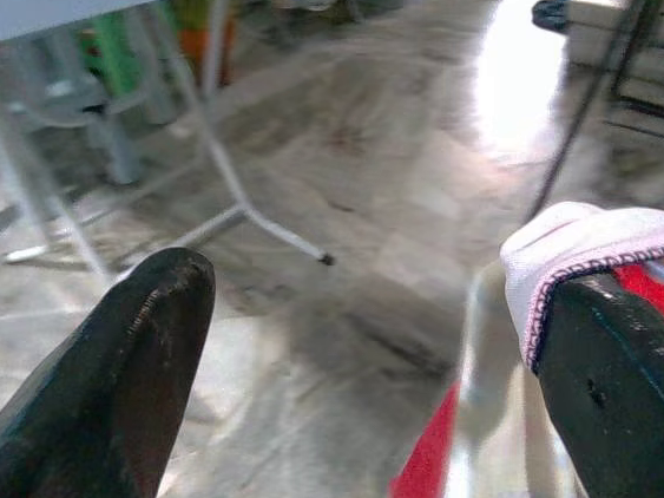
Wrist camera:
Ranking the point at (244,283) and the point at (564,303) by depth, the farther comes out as the point at (244,283).
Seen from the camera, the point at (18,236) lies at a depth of 116.4 centimeters.
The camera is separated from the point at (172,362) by 7.8 centimeters.
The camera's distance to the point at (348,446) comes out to 84.5 centimeters.
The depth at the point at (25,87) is 81.0 centimeters.
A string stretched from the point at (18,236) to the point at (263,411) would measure 77.0 centimeters.
